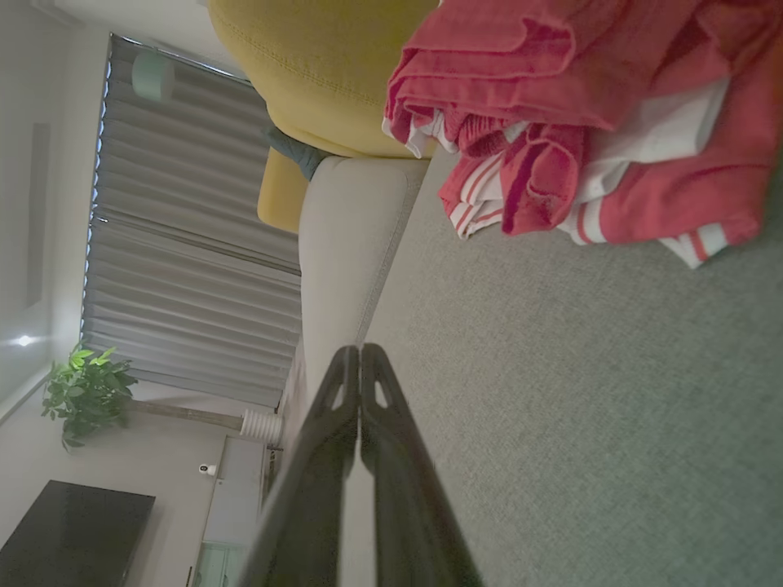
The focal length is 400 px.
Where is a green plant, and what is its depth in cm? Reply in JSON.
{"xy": [89, 381], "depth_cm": 323.0}
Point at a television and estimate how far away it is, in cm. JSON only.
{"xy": [71, 545], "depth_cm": 237.0}
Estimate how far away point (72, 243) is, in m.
3.535
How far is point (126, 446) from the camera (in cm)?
328.1
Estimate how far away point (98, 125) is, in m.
3.220
